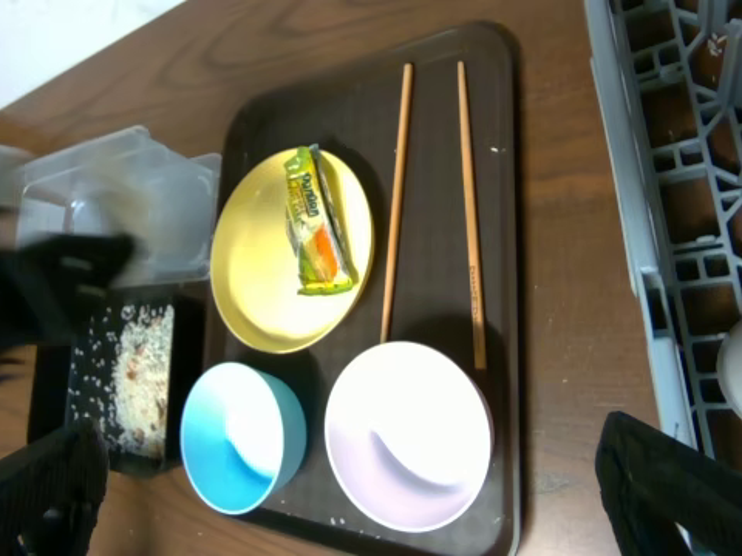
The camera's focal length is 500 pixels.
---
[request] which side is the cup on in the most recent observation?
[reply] left
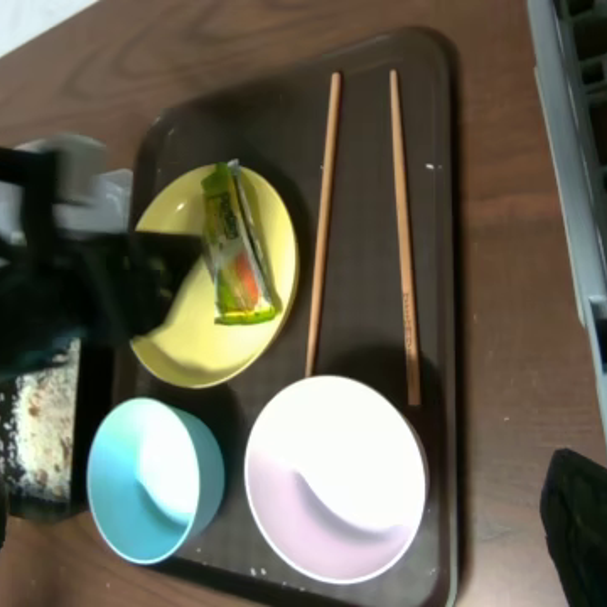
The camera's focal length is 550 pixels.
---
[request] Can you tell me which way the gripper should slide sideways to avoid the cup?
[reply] right
